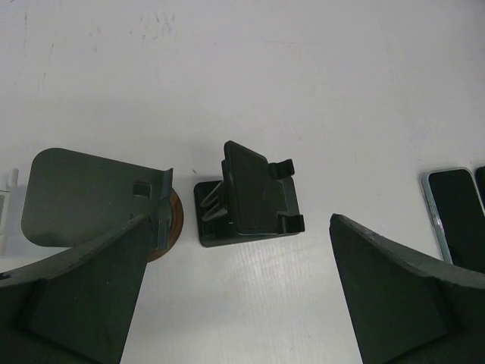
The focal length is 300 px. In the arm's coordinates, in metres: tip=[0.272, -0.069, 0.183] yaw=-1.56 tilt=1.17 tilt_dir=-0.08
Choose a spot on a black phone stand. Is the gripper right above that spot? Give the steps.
Black phone stand: pixel (248, 206)
Spot straight below the gripper: (209, 246)
Gap right in the image: about 0.017 m
Gap up in the image: about 0.021 m
Image right, in the arm's axes = (cos(yaw), sin(yaw)) = (cos(-1.56), sin(-1.56)) = (0.011, -1.000)
Image up, in the arm's axes = (-sin(yaw), cos(yaw)) = (1.000, 0.011)
Move = gap right * image right + gap up * image up = 0.017 * (0.011, -1.000) + 0.021 * (1.000, 0.011) = (0.021, -0.017) m
Goal = tip + move = (0.272, -0.069) + (0.021, -0.017) = (0.293, -0.086) m
Length of the move = sqrt(0.021^2 + (-0.017)^2) = 0.027 m
Lined up (within 0.02 m)? 0.027 >= 0.02, so no
